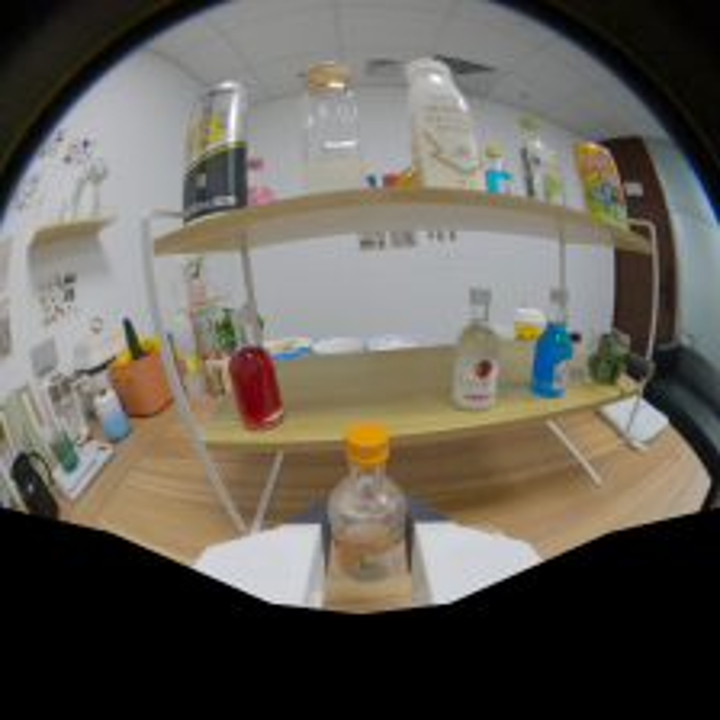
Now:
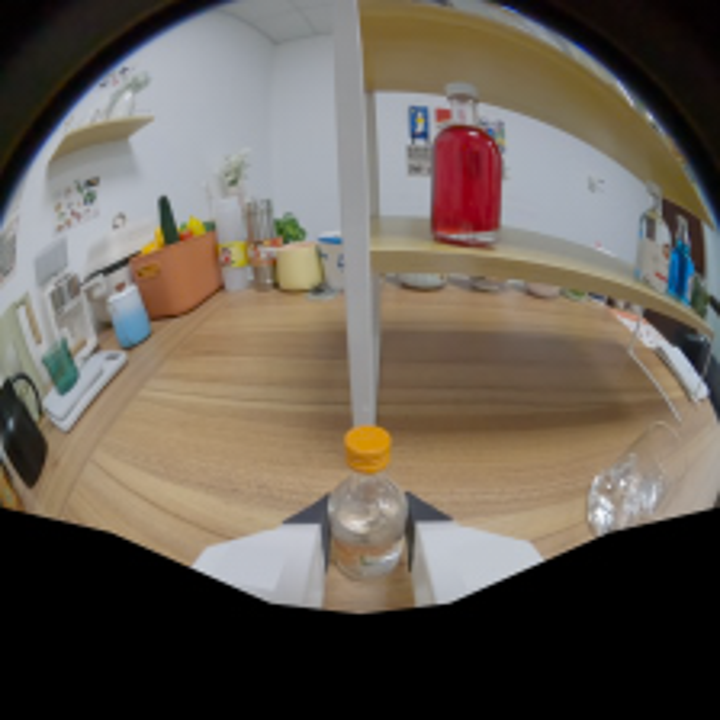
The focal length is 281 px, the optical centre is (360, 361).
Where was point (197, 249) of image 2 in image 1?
[158, 363]
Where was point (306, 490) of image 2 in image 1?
hidden
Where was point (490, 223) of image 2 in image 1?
[268, 414]
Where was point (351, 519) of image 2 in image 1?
moved
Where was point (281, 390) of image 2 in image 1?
[213, 487]
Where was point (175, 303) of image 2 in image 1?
[146, 406]
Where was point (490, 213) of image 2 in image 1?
[266, 409]
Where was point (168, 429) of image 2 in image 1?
[145, 508]
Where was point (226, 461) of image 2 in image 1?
[178, 531]
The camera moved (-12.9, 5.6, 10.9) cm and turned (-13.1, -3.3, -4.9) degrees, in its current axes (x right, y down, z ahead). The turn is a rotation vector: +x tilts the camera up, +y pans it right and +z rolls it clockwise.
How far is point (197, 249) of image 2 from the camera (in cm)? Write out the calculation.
Same point in image 1: (158, 363)
Lens distortion: too large to triangulate
Estimated depth ≈ 46.9 cm
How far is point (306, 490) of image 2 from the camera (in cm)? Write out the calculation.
Same point in image 1: hidden, so can't triangulate
Estimated depth ≈ 19.0 cm
